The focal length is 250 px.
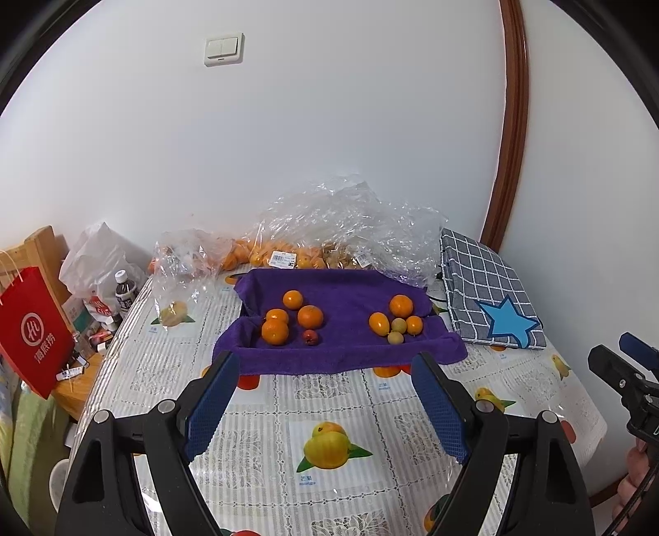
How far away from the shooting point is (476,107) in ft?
1.605

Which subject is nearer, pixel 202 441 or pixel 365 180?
pixel 202 441

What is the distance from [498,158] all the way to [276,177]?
0.672 metres

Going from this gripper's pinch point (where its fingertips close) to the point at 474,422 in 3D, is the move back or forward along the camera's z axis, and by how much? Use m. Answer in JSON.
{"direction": "back", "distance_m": 0.066}

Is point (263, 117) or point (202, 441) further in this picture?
point (263, 117)

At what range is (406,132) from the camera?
0.531m

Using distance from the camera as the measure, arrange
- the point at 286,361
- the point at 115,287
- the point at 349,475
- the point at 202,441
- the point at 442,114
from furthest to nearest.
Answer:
the point at 442,114 > the point at 115,287 > the point at 286,361 > the point at 349,475 > the point at 202,441

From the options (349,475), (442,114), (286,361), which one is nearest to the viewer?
(349,475)

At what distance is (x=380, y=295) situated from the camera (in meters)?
0.501

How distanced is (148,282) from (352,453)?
0.530 metres

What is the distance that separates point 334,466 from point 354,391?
4.39 inches

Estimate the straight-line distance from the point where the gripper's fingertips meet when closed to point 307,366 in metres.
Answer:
0.219

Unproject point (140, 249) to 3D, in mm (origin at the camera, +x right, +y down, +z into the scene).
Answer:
(-534, -105, 586)

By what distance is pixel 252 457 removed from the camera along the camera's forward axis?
0.228 metres

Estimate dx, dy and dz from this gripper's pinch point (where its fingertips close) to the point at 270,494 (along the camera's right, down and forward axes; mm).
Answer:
(-57, 184, 63)

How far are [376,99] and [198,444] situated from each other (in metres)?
0.668

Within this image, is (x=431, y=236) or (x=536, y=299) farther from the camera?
(x=536, y=299)

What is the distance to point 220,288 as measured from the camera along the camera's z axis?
483 mm

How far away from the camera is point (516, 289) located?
497 mm

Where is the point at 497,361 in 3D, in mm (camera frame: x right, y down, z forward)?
(307, 134, 361)

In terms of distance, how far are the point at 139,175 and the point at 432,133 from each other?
773 millimetres

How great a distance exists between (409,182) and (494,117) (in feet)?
1.238

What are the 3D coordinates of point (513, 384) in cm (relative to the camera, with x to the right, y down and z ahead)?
(32.0, 16.7, 32.0)

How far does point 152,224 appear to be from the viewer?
55.9 centimetres

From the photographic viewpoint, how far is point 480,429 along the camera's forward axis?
0.199 feet

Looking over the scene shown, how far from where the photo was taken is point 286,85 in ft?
1.430

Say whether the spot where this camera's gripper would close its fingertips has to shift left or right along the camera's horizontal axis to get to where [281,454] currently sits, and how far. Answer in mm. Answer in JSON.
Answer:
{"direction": "left", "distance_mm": 49}
